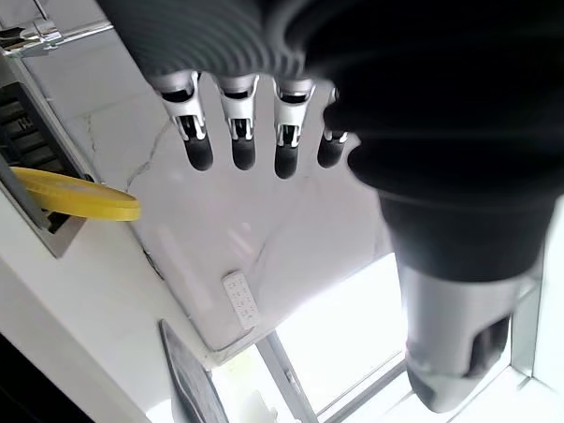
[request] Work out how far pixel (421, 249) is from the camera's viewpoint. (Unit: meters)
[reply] From where the picture was taken, pixel (421, 249) is about 0.062 meters away.
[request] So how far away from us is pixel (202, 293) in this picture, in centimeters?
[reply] The distance from the camera to pixel (202, 293) is 90.5 centimeters.
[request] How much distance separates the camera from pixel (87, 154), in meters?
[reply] The estimated depth of pixel (87, 154) from the camera is 0.718 meters.
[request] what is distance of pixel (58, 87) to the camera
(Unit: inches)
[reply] Pixel (58, 87) appears at a camera distance of 26.3 inches.
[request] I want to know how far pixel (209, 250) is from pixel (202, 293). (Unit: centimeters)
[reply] The 3D distance between pixel (209, 250) and pixel (202, 293) comes to 14.3 centimeters.
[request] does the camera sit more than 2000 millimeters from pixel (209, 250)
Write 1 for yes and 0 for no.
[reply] 0
